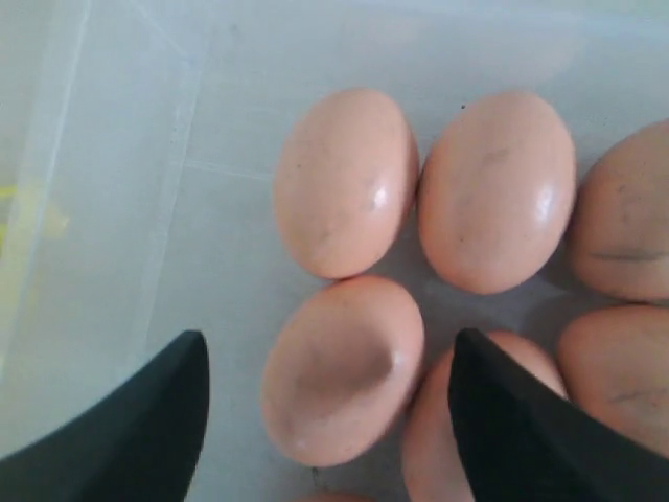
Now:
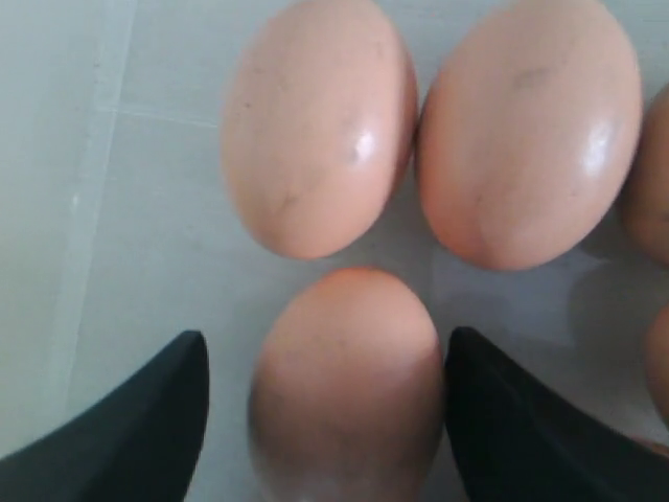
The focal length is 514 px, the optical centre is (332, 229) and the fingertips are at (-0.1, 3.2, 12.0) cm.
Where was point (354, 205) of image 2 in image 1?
[371, 241]
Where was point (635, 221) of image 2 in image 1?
[576, 258]
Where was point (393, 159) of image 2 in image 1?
[400, 209]
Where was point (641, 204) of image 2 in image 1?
[580, 246]
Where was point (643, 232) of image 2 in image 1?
[581, 266]
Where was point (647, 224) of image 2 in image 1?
[584, 261]
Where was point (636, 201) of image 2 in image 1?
[577, 244]
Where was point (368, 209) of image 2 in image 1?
[381, 244]
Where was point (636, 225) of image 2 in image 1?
[577, 261]
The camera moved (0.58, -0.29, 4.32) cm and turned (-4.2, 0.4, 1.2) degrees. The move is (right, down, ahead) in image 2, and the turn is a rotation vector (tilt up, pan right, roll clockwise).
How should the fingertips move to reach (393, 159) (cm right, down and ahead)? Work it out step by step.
Match in image 1: (400, 209)
Lens distortion: small
Corrected for the turn = (400, 209) rotated by (4.2, -0.4, -1.2) degrees = (396, 170)
Parallax in y = 170 - 159 = 11 px
Pixels from centre = 170 - 229 = -59 px
Depth = (focal length · move down - pixels from centre · move ahead) / parallax = (514 · (-0.29) - (-59) · 4.32) / 11 = (-149.06 - (-254.88)) / 11 = 105.82 / 11 = 9.6 cm
Right of the camera = (x - centre x) · depth / focal length = (393 - 332) · 9.6 / 514 = 1.1 cm
Down from the camera = (y - centre y) · depth / focal length = (159 - 229) · 9.6 / 514 = -1.3 cm
From the fingertips = (right, down, depth) - fingertips = (1.1, -1.3, 9.6) - (-0.1, 3.2, 12.0) = (1.2, -4.5, -2.4) cm
If I closed now, would that point be between the fingertips? no
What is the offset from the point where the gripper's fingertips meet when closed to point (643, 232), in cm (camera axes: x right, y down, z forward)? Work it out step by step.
Match in image 1: (581, 266)
Lens distortion: small
Corrected for the turn = (581, 266) rotated by (4.2, -0.4, -1.2) degrees = (576, 223)
Parallax in x = 576 - 643 = -67 px
Pixels from centre = 576 - 332 = 244 px
Depth = (focal length · move right - pixels from centre · move ahead) / parallax = (514 · 0.58 - 244 · 4.32) / (-67) = (298.12 - 1054.08) / (-67) = -755.96 / (-67) = 11.3 cm
Right of the camera = (x - centre x) · depth / focal length = (643 - 332) · 11.3 / 514 = 6.8 cm
Down from the camera = (y - centre y) · depth / focal length = (232 - 229) · 11.3 / 514 = 0.1 cm
From the fingertips = (right, down, depth) - fingertips = (6.8, 0.1, 11.3) - (-0.1, 3.2, 12.0) = (6.9, -3.1, -0.7) cm
If I closed now, would that point be between the fingertips? no
